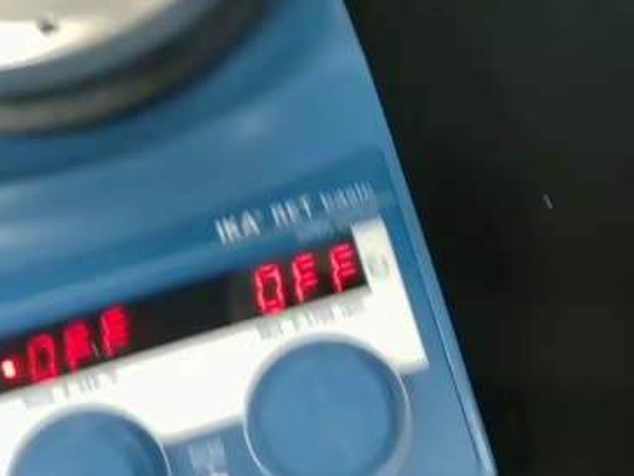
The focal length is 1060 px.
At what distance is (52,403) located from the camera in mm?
278

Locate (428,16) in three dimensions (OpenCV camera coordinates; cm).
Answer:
(3.9, -7.9, 37.7)

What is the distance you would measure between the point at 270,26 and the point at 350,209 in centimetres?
6.1

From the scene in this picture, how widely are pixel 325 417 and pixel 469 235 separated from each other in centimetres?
9.1

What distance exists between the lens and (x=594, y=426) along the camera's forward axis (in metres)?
0.299

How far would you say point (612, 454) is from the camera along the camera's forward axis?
295 millimetres

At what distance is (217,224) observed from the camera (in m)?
0.283

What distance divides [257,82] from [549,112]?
0.357 ft

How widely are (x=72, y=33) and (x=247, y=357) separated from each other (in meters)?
0.094

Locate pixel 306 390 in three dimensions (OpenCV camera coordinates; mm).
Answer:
(-3, 39, 271)

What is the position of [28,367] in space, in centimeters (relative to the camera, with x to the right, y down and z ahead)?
(-7.6, 3.4, 28.0)

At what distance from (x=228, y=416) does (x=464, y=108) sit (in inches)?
5.56

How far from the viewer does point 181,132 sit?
0.955 ft

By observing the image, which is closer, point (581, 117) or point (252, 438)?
point (252, 438)

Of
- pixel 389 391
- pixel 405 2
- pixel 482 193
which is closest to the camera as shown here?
pixel 389 391

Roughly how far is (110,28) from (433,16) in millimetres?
144

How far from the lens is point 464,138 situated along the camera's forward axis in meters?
0.350

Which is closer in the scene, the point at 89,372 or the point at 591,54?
the point at 89,372

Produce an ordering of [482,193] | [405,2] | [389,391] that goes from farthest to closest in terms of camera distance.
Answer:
[405,2], [482,193], [389,391]

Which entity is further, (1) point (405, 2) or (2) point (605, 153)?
(1) point (405, 2)

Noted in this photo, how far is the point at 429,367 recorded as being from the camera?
273 millimetres

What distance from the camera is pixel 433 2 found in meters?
0.380

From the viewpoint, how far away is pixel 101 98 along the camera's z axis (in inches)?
11.30
